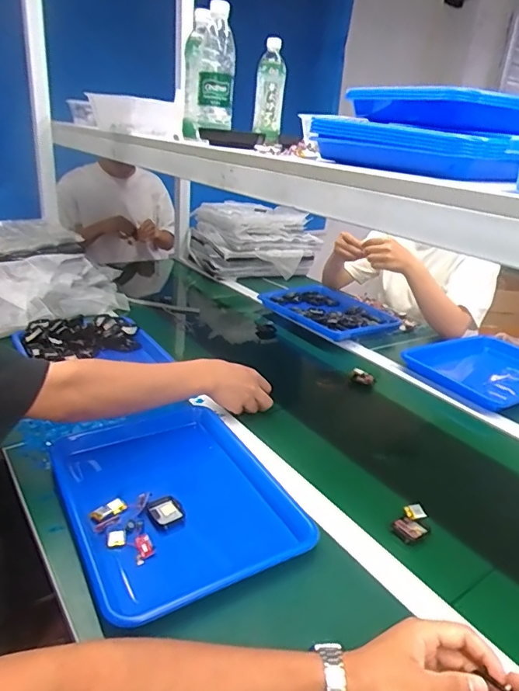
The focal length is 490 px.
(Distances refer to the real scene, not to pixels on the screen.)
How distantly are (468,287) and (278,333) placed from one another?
0.485m

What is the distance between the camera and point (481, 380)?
3.859ft

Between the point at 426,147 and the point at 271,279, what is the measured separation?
1049mm

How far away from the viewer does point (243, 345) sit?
1559 mm

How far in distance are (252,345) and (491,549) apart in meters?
0.874

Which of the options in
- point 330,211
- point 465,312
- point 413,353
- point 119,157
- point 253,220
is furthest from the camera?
point 253,220

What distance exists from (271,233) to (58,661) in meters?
1.290

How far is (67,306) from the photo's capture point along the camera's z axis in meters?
1.131

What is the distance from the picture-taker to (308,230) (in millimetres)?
1543

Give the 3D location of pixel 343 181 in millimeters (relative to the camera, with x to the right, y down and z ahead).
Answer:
(89, -176, 527)

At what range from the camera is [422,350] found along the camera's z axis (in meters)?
1.087

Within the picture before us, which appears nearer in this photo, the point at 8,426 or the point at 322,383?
the point at 8,426

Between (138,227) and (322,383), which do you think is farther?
(138,227)

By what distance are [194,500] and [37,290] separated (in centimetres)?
64.5

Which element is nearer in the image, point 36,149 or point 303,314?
point 303,314

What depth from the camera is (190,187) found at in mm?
1552

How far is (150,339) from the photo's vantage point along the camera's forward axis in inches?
41.88

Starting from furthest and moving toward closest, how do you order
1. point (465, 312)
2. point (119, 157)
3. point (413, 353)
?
point (465, 312) > point (413, 353) > point (119, 157)

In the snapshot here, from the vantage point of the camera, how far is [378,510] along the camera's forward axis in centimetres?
64.6

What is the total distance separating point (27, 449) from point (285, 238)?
3.441 feet

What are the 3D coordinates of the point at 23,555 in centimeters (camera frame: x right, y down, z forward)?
(-36.1, 32.2, 75.5)

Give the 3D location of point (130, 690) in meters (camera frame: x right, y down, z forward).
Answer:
(-0.097, 0.258, 0.369)

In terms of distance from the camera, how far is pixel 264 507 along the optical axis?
613 mm
